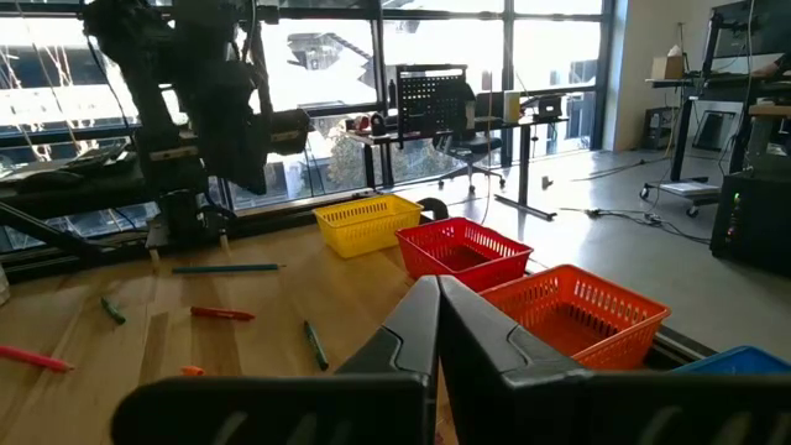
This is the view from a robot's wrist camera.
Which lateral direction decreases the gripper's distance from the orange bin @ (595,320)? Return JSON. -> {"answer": "right"}
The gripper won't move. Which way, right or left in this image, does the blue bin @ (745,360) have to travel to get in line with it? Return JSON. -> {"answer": "left"}
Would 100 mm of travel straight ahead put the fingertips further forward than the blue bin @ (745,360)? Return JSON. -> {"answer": false}
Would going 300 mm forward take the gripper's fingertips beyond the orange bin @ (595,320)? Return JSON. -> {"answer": true}
